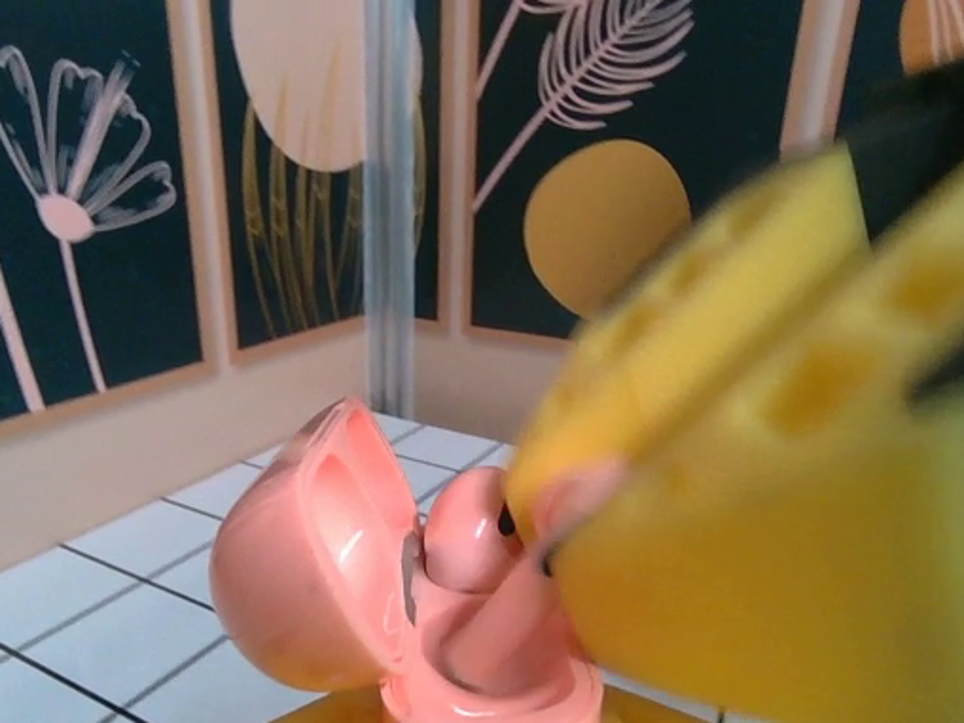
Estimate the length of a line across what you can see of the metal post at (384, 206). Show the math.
Actual span ≈ 5.6 cm
Endpoints: (364, 206), (413, 207)
Apparent span = sqrt((413 - 364)^2 + (207 - 206)^2) = 49 px
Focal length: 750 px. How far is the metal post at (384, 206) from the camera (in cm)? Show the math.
Depth = focal length * actual span / apparent span = 750 * 5.6 / 49 = 85.7 cm
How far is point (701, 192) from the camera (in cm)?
71.1
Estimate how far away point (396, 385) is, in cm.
92.6
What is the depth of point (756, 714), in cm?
6.7
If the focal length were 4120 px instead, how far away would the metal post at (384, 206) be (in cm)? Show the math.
Depth = focal length * actual span / apparent span = 4120 * 5.6 / 49 = 470.9 cm
